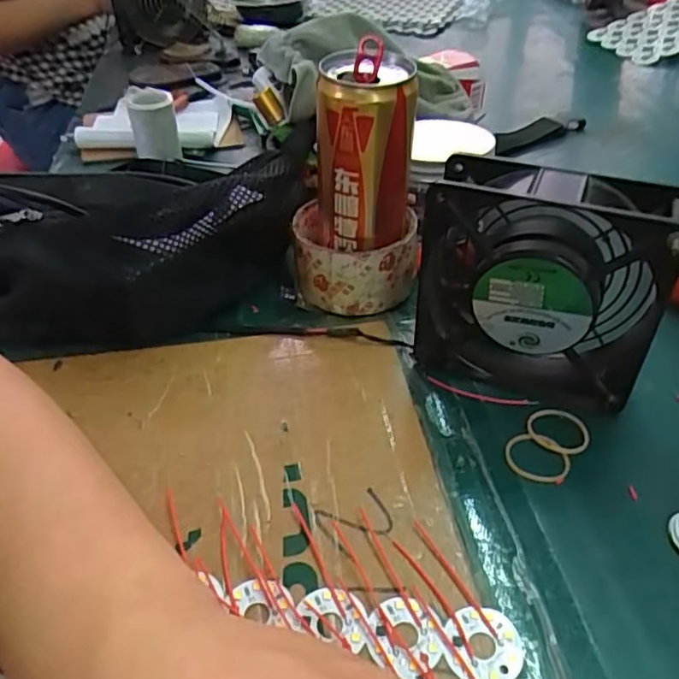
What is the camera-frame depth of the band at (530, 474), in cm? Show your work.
Edge pixels: (505, 446), (566, 478)
True size across the view ≈ 3.5 cm
Size in pixels = √((566 - 505)² + (478 - 446)²) = 69 px
Focal length ≈ 610 px
Depth = focal length · true size / size in pixels = 610 · 3.5 / 69 = 30.9 cm
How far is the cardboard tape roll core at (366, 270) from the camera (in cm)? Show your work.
Edge pixels: (293, 256), (418, 256)
True size across the view ≈ 8.6 cm
Size in pixels = 418 - 293 = 125 px
Depth = focal length · true size / size in pixels = 610 · 8.6 / 125 = 42.0 cm
